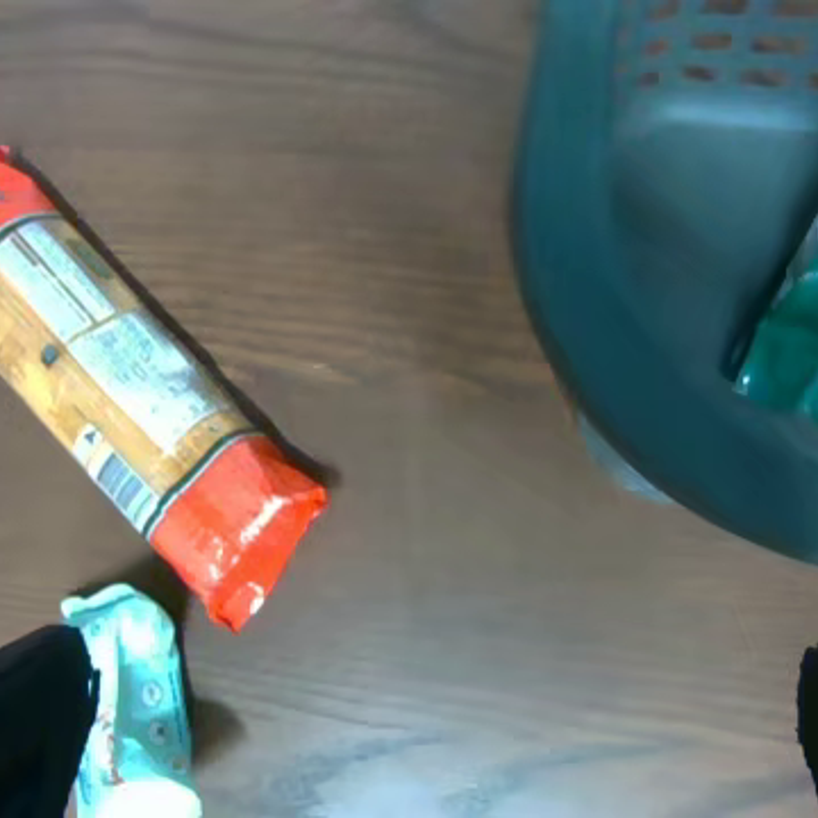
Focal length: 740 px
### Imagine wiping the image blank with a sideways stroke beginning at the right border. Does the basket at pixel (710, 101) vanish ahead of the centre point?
Yes.

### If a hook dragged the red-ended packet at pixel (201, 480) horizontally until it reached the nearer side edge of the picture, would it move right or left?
Left.

